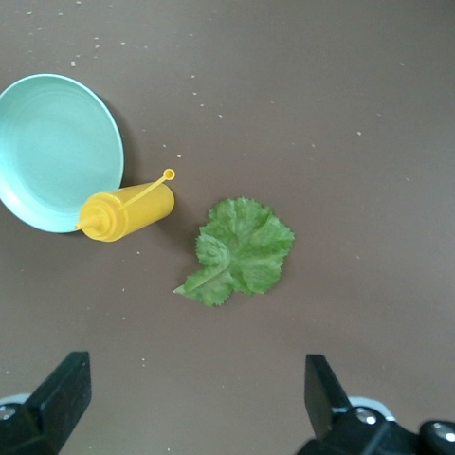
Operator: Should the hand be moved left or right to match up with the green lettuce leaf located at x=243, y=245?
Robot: right
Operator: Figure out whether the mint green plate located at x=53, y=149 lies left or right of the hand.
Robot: left
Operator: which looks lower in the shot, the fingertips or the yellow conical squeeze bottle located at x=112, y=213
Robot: The fingertips
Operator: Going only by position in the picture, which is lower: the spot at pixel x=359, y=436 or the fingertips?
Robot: The spot at pixel x=359, y=436
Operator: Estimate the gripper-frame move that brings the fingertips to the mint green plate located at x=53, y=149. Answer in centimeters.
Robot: left 21.4, then up 12.8, then forward 34.1
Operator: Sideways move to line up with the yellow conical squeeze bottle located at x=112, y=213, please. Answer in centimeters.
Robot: left 8.9
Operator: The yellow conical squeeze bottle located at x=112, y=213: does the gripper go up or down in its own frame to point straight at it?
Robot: up
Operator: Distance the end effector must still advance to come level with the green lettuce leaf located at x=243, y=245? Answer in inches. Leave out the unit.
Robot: 11.7
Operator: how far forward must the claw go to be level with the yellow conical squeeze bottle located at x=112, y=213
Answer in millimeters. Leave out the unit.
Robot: 174
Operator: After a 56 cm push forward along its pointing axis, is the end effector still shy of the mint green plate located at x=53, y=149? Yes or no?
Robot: No
